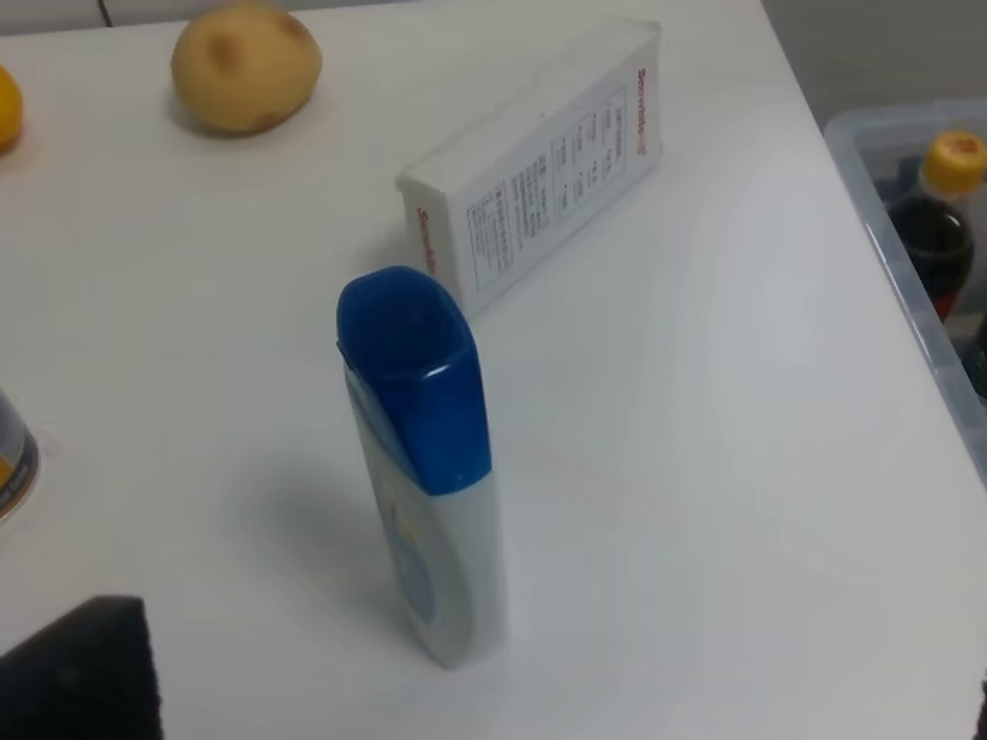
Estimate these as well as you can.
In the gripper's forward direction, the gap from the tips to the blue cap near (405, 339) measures 16 centimetres.
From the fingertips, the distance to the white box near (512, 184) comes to 37 centimetres.
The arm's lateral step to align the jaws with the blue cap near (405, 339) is 4 centimetres to the left.
